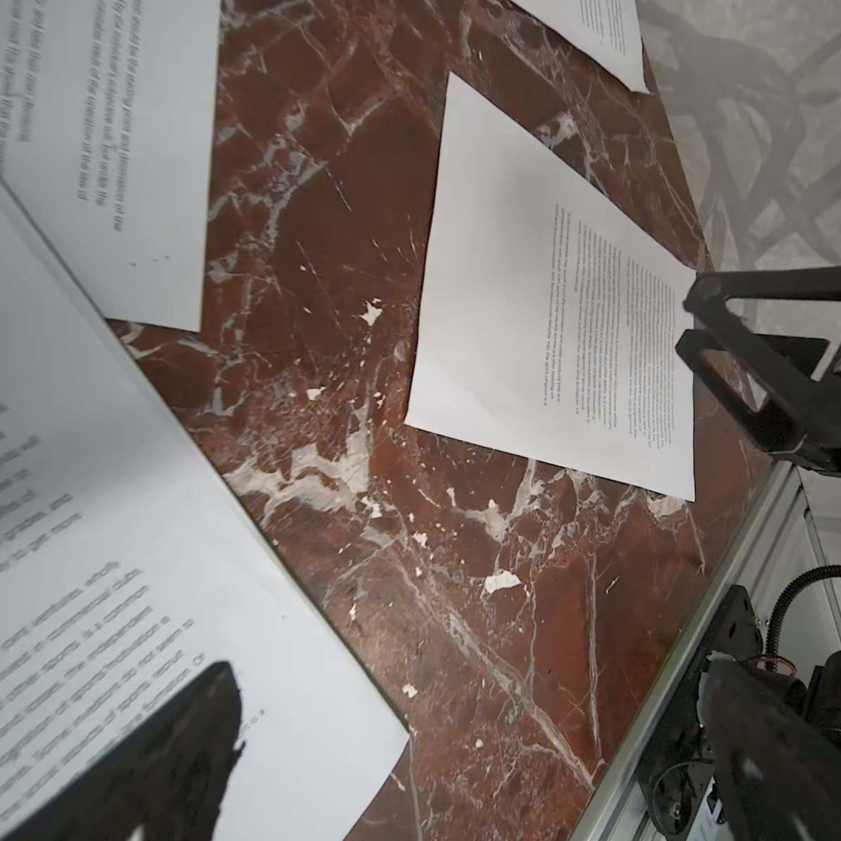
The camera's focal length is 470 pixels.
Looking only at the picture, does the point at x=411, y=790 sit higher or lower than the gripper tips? lower
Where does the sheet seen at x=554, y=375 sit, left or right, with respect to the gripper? right
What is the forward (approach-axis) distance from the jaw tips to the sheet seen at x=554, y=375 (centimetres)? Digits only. 23.9
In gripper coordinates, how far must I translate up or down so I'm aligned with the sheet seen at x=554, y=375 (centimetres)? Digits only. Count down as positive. 3.2
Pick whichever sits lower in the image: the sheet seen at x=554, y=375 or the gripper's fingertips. the gripper's fingertips
